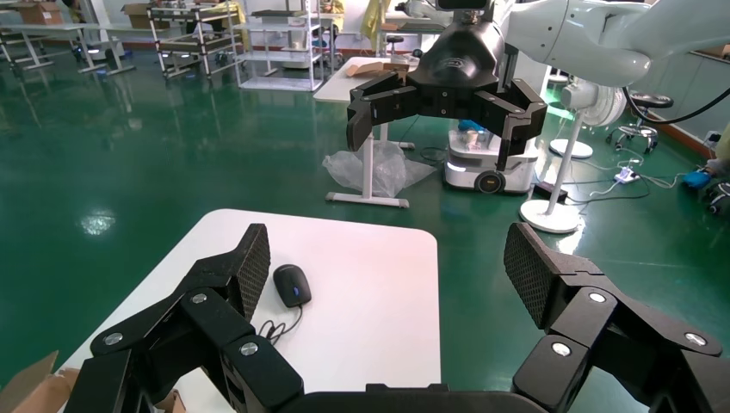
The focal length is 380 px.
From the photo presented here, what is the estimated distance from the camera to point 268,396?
0.242 ft

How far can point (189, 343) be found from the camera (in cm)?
10.3

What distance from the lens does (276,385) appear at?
76 mm

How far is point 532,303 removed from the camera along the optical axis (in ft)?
0.434

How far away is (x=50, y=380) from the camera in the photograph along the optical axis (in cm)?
52.2
